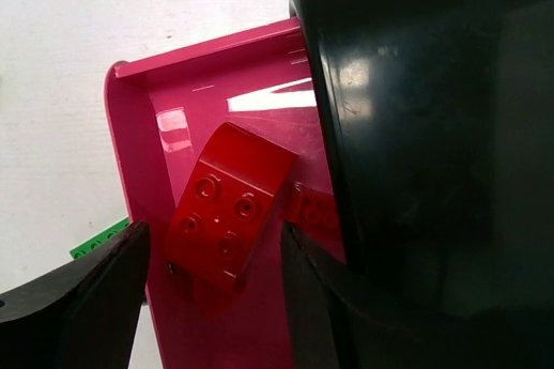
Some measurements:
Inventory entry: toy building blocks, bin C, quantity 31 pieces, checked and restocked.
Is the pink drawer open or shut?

The drawer is open.

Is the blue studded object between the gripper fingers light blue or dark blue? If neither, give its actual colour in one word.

Red

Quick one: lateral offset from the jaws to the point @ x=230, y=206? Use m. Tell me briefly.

0.006 m right or so.

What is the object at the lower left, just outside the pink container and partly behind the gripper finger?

a green toy brick

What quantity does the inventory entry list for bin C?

31 pieces

